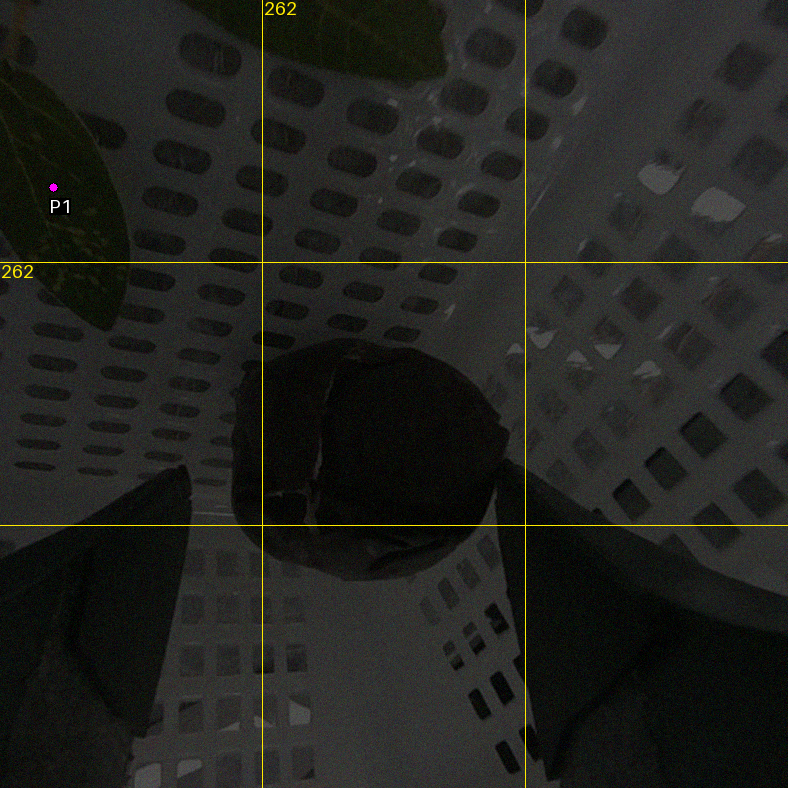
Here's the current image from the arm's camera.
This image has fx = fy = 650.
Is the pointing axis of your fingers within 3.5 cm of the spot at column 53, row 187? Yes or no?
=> no
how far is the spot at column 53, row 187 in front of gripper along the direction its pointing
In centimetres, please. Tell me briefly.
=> About 2.0 cm, forward only.
